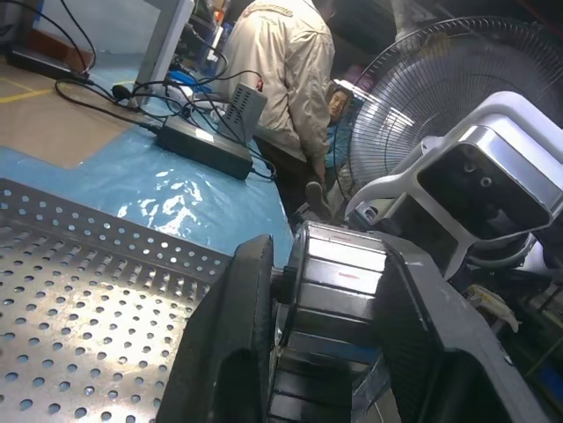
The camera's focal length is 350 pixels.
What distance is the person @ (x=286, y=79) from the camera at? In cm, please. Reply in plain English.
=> Measured from the camera, the person @ (x=286, y=79) is 134.1 cm away.
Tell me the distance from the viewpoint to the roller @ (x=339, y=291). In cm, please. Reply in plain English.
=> Along the camera's viewing axis, the roller @ (x=339, y=291) is 8.8 cm out.
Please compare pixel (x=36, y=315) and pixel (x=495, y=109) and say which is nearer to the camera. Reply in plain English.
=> Looking at pixel (x=36, y=315) and pixel (x=495, y=109), the camera sits closer to pixel (x=495, y=109).
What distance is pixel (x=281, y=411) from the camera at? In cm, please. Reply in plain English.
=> Pixel (x=281, y=411) sits 9.0 cm from the camera.
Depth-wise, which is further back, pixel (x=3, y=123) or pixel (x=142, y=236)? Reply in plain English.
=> Between pixel (x=3, y=123) and pixel (x=142, y=236), the greater distance from the camera belongs to pixel (x=3, y=123).
